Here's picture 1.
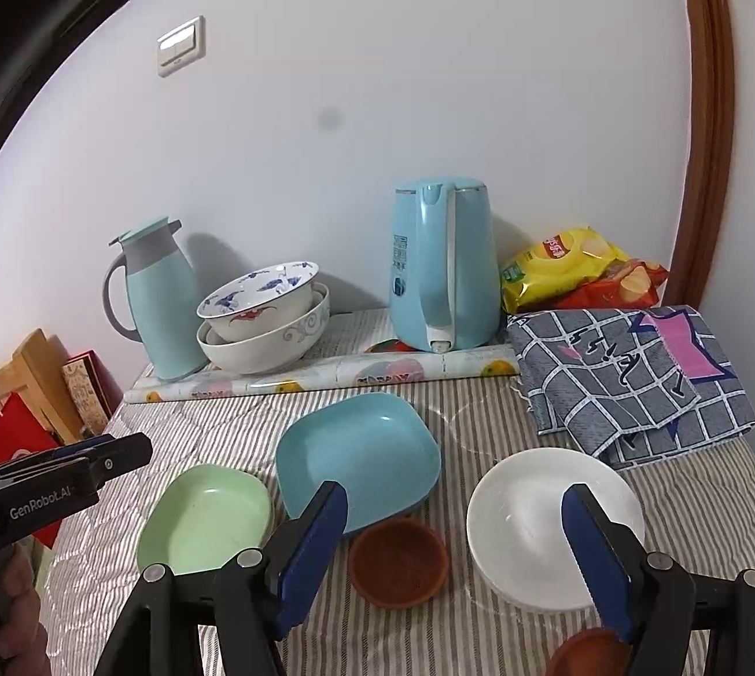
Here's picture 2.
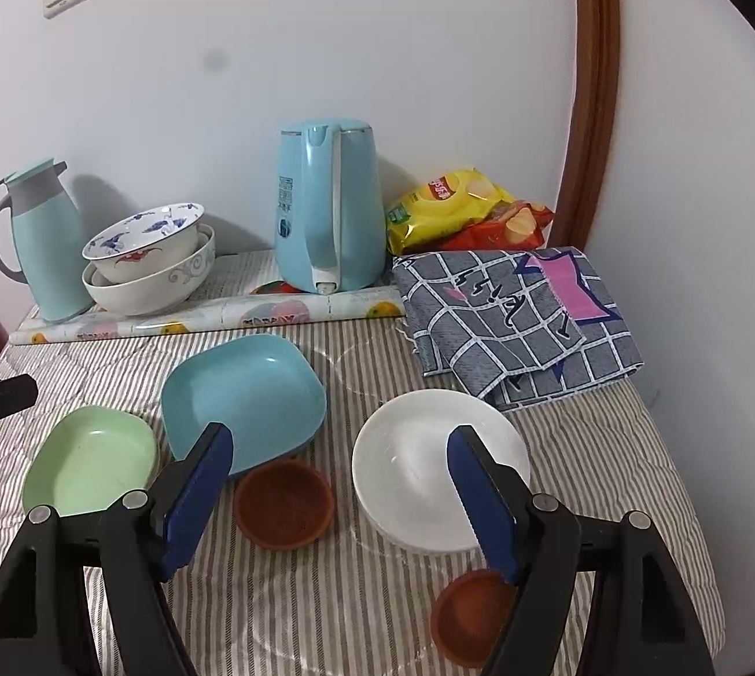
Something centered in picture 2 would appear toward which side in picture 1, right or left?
right
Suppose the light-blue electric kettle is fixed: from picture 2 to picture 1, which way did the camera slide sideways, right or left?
left
